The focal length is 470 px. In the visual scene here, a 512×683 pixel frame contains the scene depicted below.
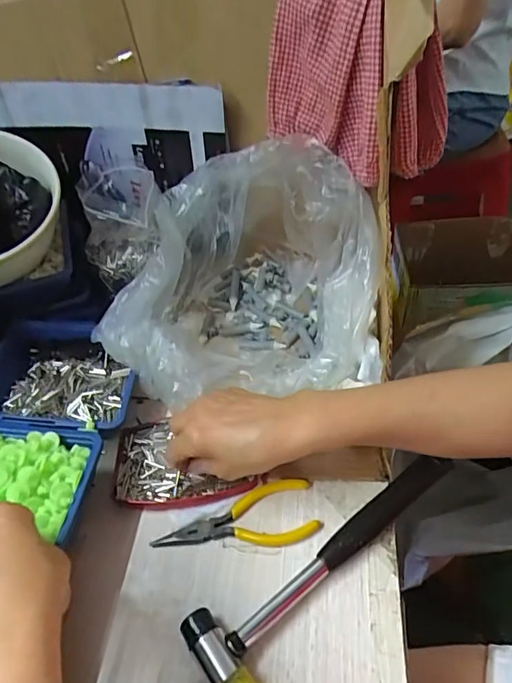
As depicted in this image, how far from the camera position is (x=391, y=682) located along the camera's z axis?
0.288 meters

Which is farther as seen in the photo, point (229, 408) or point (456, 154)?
point (456, 154)

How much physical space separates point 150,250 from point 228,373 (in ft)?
0.528

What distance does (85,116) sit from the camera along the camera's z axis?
1.576 feet

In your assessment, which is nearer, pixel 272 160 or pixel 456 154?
pixel 272 160

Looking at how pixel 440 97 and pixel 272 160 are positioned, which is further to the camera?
pixel 272 160

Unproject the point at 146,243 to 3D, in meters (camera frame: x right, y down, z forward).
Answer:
(-0.115, -0.103, 0.491)

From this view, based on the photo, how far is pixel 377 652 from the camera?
299mm

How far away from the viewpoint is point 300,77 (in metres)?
0.416

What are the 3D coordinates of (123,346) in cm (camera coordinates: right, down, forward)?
(-11.4, 0.4, 40.2)

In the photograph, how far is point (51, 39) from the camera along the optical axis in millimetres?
447

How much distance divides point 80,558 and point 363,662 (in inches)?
8.84

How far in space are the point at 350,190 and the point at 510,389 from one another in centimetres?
21.2

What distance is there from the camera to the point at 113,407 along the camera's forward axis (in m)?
0.430

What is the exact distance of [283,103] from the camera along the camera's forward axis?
1.418 feet

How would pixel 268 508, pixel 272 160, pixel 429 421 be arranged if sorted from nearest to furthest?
pixel 429 421 → pixel 268 508 → pixel 272 160

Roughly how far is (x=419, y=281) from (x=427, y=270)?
0.037 m

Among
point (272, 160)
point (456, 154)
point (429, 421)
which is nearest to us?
point (429, 421)

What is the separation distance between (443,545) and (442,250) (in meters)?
0.688

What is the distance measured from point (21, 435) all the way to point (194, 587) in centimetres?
18.4

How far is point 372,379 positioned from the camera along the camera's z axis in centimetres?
39.4

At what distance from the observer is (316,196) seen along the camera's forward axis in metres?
0.437

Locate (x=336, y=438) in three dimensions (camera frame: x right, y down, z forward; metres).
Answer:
(0.056, 0.067, 0.325)
